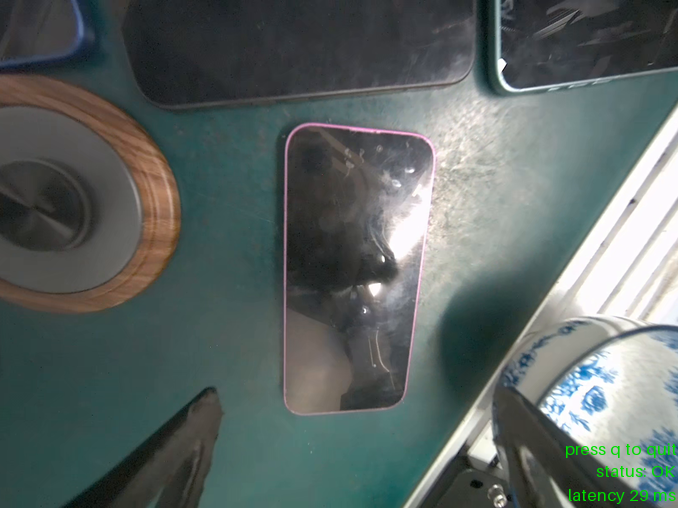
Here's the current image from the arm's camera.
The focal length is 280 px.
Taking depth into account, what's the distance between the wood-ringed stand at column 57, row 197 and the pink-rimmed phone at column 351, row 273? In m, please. 0.125 m
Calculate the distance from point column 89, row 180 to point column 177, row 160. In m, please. 0.033 m
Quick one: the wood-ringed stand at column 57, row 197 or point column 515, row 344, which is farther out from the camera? point column 515, row 344
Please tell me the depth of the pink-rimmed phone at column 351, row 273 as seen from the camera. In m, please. 0.150 m
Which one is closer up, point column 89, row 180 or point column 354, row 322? point column 89, row 180
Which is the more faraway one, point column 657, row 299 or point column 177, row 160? point column 657, row 299
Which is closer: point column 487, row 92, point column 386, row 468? point column 487, row 92
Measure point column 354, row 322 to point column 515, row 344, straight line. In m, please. 0.112 m
